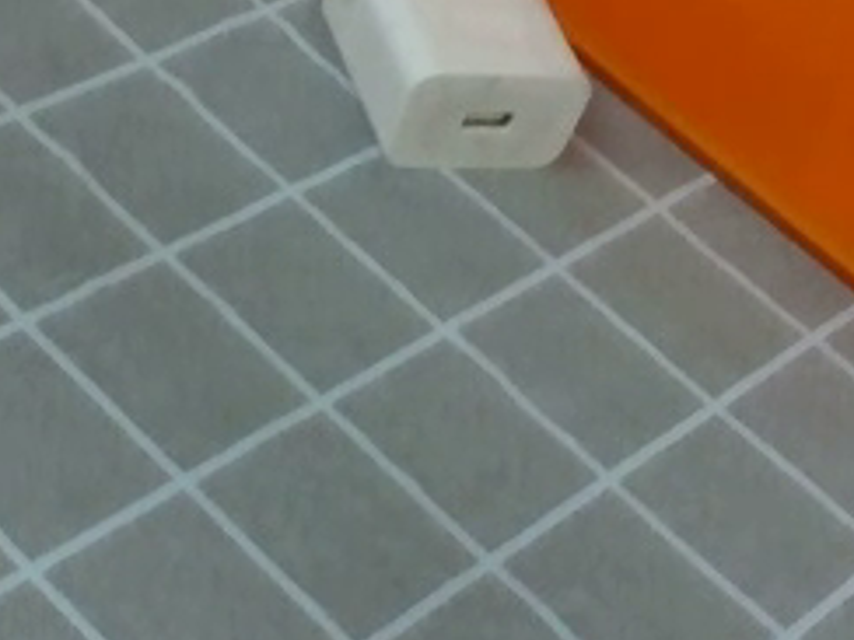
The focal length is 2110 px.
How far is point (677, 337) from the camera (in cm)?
47.7
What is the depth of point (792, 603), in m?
0.433
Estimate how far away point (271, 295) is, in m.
0.449
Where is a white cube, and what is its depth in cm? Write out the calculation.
Location: (467, 71)
Edges: (359, 88), (545, 6)
Size in the image = √((545 − 359)² + (88 − 6)²) = 203 px
Actual size ≈ 4.8 cm
Depth = focal length × actual size ÷ size in the image = 2110 × 4.8 ÷ 203 = 49.9 cm
